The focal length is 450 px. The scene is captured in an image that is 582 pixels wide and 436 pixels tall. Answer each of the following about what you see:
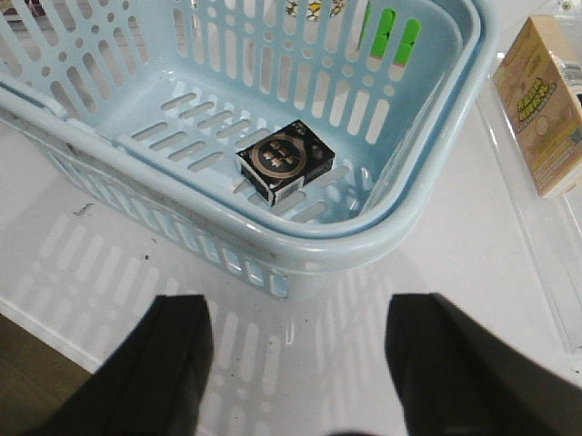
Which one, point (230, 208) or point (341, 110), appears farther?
point (341, 110)

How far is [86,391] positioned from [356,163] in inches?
14.79

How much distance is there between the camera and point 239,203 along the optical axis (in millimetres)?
197

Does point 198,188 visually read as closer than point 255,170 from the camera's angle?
Yes

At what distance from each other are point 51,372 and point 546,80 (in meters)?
1.145

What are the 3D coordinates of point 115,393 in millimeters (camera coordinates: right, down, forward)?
(-30, 32, 78)

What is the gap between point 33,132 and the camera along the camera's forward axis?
22.6 cm

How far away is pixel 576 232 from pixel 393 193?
12.14 inches

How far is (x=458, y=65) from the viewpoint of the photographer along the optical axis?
0.825ft

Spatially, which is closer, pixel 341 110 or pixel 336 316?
pixel 336 316

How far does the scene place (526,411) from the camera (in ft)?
0.222

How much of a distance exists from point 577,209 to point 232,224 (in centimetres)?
38.4

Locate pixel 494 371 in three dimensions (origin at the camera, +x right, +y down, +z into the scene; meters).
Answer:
(0.035, 0.028, 0.078)

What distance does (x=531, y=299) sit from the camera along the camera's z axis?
0.385 metres

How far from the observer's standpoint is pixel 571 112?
15.00 inches

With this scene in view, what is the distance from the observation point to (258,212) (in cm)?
19.5

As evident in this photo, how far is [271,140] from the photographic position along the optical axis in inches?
15.99

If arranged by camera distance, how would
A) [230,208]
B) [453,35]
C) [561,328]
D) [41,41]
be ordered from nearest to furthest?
1. [230,208]
2. [453,35]
3. [41,41]
4. [561,328]

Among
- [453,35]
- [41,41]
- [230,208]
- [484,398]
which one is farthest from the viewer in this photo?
[41,41]

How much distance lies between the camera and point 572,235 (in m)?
0.418

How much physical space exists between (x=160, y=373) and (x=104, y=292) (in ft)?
1.017

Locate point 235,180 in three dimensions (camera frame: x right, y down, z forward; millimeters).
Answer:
(-48, -25, 416)

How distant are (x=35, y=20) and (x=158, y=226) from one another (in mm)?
174
